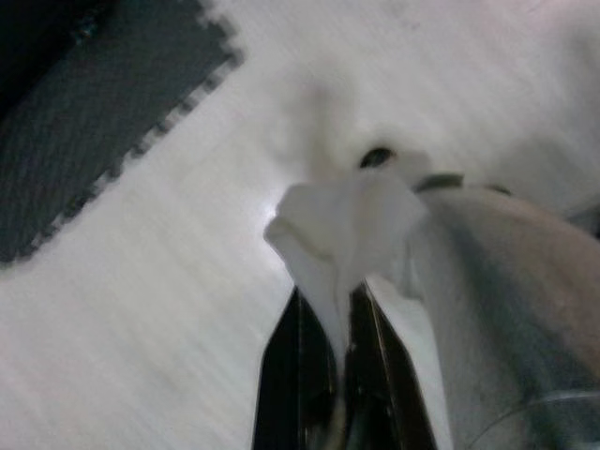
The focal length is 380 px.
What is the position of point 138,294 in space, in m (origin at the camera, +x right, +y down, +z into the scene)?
(-0.281, 0.121, 0.653)

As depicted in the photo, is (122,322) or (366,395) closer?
(366,395)

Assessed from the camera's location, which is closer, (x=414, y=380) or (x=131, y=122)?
(x=414, y=380)

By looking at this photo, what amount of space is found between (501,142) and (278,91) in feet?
1.10

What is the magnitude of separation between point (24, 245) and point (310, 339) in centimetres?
73.3

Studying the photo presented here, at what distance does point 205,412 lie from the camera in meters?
0.65

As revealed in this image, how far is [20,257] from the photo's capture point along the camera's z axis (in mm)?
643

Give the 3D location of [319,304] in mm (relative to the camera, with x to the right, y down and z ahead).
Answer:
(3, 17, 81)

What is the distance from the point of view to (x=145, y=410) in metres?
0.67

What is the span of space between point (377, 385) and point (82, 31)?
681 millimetres

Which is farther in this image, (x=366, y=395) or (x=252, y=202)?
(x=252, y=202)

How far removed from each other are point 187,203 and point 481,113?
0.46 metres

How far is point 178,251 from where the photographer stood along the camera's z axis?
63.2 cm

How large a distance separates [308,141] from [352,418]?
531 millimetres

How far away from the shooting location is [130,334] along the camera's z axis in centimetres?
65.7

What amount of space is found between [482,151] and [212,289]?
18.51 inches

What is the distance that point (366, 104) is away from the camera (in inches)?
21.86

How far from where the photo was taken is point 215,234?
24.55 inches

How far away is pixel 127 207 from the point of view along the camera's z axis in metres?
0.63

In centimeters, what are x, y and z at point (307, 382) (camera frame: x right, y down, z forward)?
(0.1, 2.8, 6.8)

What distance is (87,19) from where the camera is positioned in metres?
0.56
